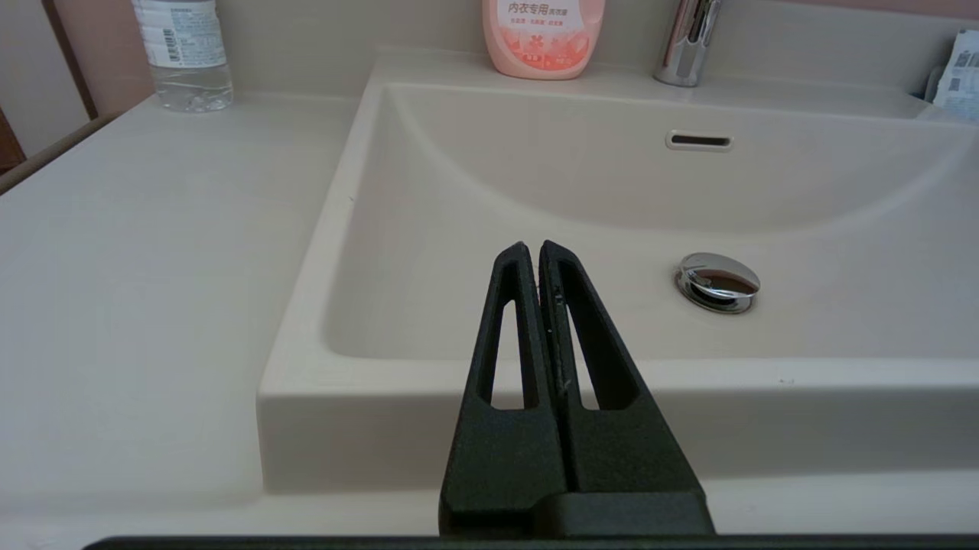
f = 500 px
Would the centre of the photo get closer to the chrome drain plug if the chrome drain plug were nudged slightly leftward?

Yes

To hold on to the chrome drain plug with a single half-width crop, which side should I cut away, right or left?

Left

